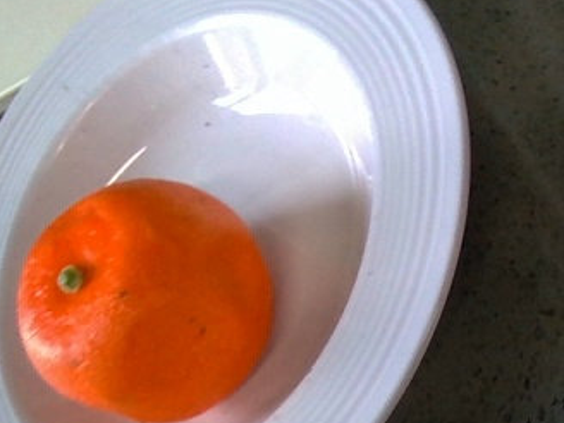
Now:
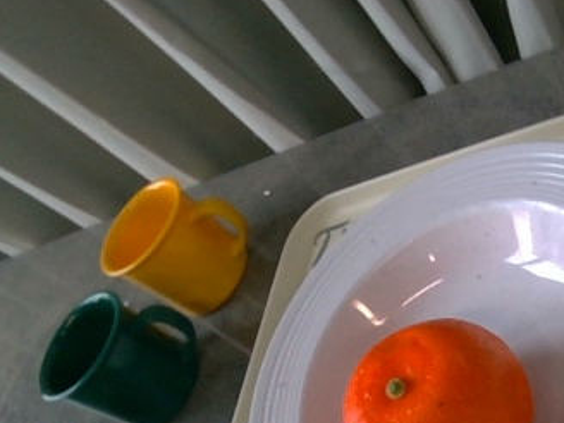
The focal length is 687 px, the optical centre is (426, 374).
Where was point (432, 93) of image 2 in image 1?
out of view
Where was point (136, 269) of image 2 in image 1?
out of view
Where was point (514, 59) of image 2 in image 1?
out of view
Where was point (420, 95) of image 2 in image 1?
out of view
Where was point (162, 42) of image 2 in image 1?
out of view
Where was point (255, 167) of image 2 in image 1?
out of view
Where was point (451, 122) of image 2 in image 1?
out of view
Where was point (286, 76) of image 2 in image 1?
out of view
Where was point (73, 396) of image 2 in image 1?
out of view
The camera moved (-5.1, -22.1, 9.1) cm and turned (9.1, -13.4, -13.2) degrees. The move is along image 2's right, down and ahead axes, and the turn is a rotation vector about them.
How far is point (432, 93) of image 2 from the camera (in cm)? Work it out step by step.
Same point in image 1: out of view, so can't triangulate
Depth by eye: about 45.1 cm
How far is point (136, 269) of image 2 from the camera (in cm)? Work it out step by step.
Same point in image 1: out of view, so can't triangulate
Depth by eye: about 42.7 cm
